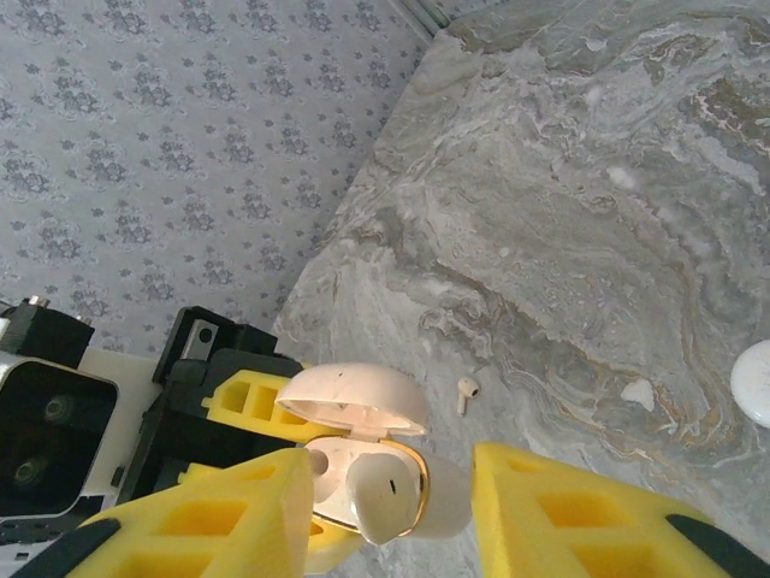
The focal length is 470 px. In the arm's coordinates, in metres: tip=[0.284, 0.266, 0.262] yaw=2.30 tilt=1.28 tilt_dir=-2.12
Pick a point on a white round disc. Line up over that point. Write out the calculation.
White round disc: pixel (750, 379)
Going straight down, the gripper lands: below the picture
Gap right in the picture ≈ 0.051 m
Gap up in the picture ≈ 0.089 m
Picture right, in the arm's axes = (cos(yaw), sin(yaw)) = (cos(2.30), sin(2.30)) = (-0.666, 0.746)
Picture up, in the arm's axes = (-sin(yaw), cos(yaw)) = (-0.746, -0.666)
Move = gap right × picture right + gap up × picture up = 0.051 × (-0.666, 0.746) + 0.089 × (-0.746, -0.666) = (-0.100, -0.021) m
New position = tip + move = (0.284, 0.266) + (-0.100, -0.021) = (0.184, 0.245) m
Length of the move = √((-0.100)² + (-0.021)²) = 0.102 m
Already lined up (within 0.02 m)? 0.102 ≥ 0.02, so no
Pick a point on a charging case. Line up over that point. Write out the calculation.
Charging case: pixel (367, 400)
Going straight down, the gripper lands: below the picture
Gap right in the picture ≈ -0.015 m
Gap up in the picture ≈ 0.023 m
Picture right, in the arm's axes = (cos(yaw), sin(yaw)) = (cos(2.30), sin(2.30)) = (-0.666, 0.746)
Picture up, in the arm's axes = (-sin(yaw), cos(yaw)) = (-0.746, -0.666)
Move = gap right × picture right + gap up × picture up = -0.015 × (-0.666, 0.746) + 0.023 × (-0.746, -0.666) = (-0.007, -0.027) m
New position = tip + move = (0.284, 0.266) + (-0.007, -0.027) = (0.277, 0.239) m
Length of the move = √((-0.007)² + (-0.027)²) = 0.028 m
Already lined up (within 0.02 m)? 0.028 ≥ 0.02, so no
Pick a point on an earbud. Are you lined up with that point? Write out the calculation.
Earbud: pixel (466, 385)
Going straight down, the gripper lands: below the picture
Gap right in the picture ≈ -0.134 m
Gap up in the picture ≈ 0.162 m
Picture right, in the arm's axes = (cos(yaw), sin(yaw)) = (cos(2.30), sin(2.30)) = (-0.666, 0.746)
Picture up, in the arm's axes = (-sin(yaw), cos(yaw)) = (-0.746, -0.666)
Move = gap right × picture right + gap up × picture up = -0.134 × (-0.666, 0.746) + 0.162 × (-0.746, -0.666) = (-0.032, -0.208) m
New position = tip + move = (0.284, 0.266) + (-0.032, -0.208) = (0.252, 0.058) m
Length of the move = √((-0.032)² + (-0.208)²) = 0.210 m
Lined up (within 0.02 m)? 0.210 ≥ 0.02, so no
